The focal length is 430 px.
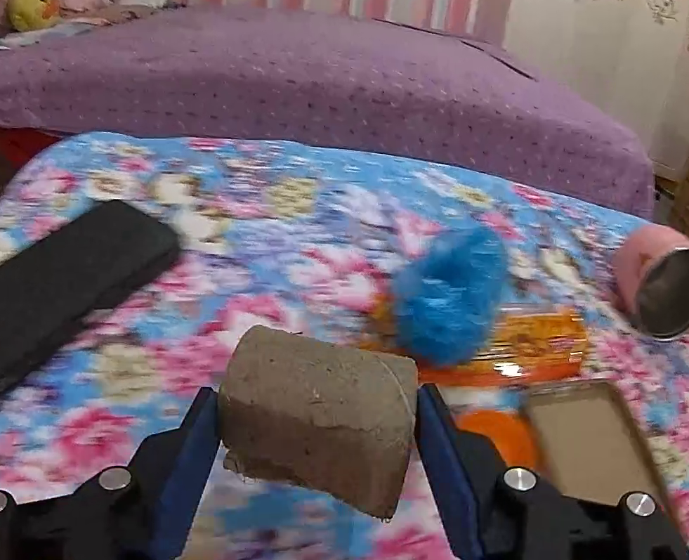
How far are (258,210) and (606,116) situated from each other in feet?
3.822

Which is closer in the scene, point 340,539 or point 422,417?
point 422,417

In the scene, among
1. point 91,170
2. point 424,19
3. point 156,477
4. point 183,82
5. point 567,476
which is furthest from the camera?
point 424,19

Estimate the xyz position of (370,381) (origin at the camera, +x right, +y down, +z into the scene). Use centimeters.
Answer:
(0.7, 2.8, 11.8)

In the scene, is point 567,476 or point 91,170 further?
point 91,170

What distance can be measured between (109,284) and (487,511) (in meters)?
0.212

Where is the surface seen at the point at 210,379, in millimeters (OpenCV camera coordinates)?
(-62, 46, 191)

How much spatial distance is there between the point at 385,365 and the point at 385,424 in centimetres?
2.0

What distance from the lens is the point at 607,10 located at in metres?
1.718

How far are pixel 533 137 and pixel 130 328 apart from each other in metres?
0.919

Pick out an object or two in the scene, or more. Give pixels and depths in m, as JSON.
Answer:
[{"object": "brown cardboard tube", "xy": [319, 403], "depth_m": 0.111}, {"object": "floral blanket", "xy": [70, 440], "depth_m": 0.149}]

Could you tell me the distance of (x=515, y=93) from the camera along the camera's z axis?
0.921 m

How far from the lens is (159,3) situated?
6.666 feet

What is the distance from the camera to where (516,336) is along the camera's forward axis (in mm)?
245

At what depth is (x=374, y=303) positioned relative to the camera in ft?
0.813

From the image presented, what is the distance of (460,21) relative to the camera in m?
2.374

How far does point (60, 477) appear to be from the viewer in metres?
0.135

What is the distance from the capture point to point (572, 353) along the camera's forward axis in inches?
9.31
